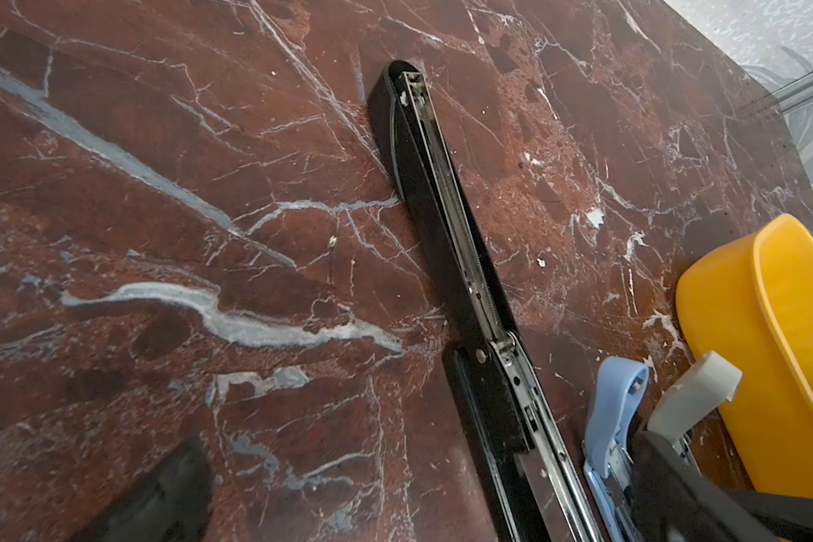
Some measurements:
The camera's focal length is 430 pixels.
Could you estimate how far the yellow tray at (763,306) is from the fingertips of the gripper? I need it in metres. 0.280
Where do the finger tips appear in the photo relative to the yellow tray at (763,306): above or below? below
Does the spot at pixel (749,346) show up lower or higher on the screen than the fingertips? higher
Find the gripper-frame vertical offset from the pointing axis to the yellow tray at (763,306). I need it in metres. 0.080 down
